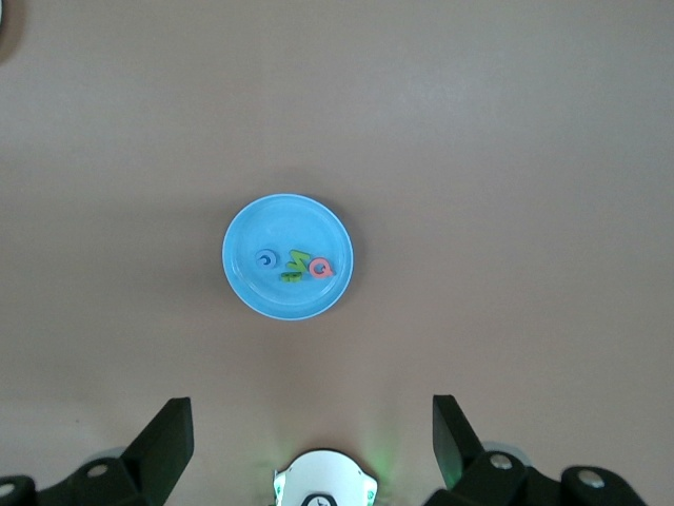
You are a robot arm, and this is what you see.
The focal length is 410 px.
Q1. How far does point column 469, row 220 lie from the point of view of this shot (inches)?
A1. Approximately 24.0in.

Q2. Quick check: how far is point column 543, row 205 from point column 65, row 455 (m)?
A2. Approximately 0.959m.

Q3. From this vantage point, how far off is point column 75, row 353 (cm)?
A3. Approximately 70.9cm.

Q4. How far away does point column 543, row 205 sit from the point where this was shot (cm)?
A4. Approximately 59.8cm.

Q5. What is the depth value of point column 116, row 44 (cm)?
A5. Approximately 57.3cm.

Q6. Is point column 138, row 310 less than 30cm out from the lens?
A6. No.

